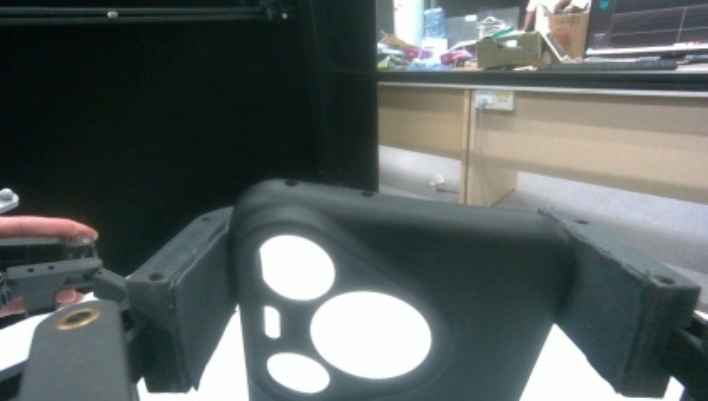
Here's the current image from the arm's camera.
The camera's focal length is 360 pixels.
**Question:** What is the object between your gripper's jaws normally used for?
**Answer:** Protecting a phone

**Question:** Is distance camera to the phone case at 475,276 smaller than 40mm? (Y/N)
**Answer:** N

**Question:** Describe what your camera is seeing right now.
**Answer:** A black phone case with camera cutouts is held upright between two dark gripper jaws, with part of a person's hand at the left and a cluttered desk in the background.

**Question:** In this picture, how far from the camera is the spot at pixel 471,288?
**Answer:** 82mm

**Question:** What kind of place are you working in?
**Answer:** An indoor workspace with a cluttered desk

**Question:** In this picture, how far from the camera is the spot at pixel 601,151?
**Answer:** 1355mm

